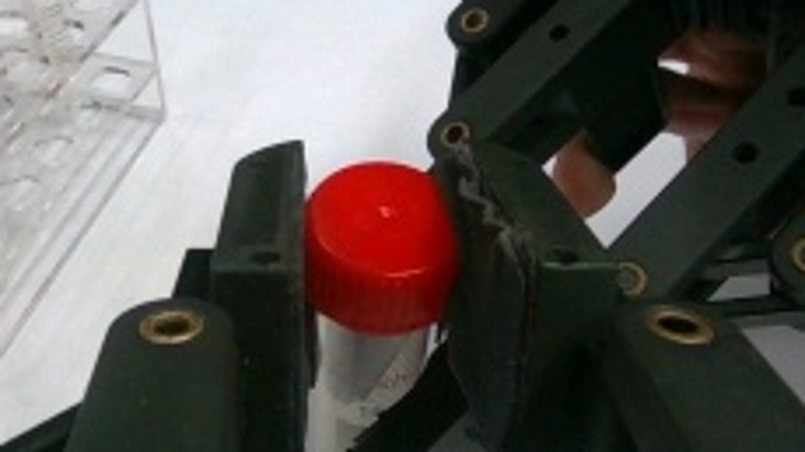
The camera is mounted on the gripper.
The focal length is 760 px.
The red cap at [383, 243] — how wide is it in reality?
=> 1.6 cm
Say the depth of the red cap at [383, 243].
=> 8.2 cm
